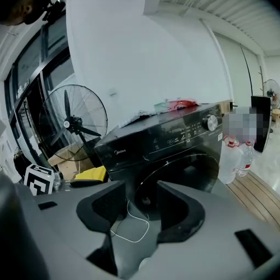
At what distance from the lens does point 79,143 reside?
1093 millimetres

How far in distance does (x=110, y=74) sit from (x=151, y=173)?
1.071m

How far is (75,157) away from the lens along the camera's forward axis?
0.966 metres

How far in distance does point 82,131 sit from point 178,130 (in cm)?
82.2

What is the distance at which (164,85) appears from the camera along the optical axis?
0.846 m

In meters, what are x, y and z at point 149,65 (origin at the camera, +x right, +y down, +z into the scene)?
(0.100, -0.860, 0.760)

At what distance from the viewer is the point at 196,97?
0.891 metres

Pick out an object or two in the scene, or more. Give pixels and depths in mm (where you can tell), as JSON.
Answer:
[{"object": "silver knob", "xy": [208, 123], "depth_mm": 252}, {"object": "plastic bottles", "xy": [233, 155]}, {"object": "standing fan", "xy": [72, 123], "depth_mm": 643}, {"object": "white cable", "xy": [148, 225]}]

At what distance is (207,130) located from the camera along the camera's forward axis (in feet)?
0.890

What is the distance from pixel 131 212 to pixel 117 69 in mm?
1541

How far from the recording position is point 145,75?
31.69 inches

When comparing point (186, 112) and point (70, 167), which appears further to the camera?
point (70, 167)

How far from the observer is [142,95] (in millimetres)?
885

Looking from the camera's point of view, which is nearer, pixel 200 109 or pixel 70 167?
pixel 200 109

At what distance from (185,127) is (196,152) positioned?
125 mm

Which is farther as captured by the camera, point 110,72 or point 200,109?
point 110,72

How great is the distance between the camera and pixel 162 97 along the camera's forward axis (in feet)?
2.947

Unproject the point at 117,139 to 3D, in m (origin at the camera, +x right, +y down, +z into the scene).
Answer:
(-0.074, -0.001, 0.271)
